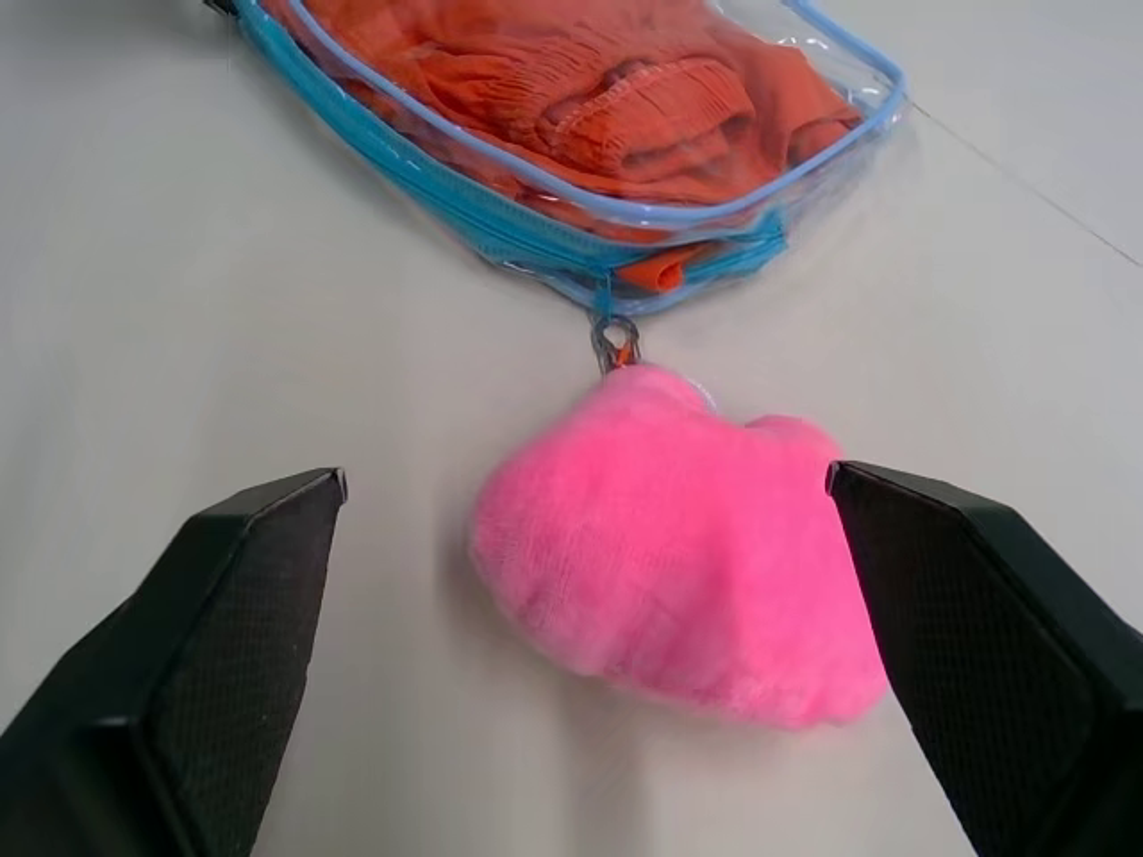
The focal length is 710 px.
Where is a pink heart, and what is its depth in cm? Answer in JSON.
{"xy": [686, 565], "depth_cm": 13.2}
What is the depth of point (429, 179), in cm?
21.7
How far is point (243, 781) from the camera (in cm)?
6.8
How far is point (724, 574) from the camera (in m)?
0.13
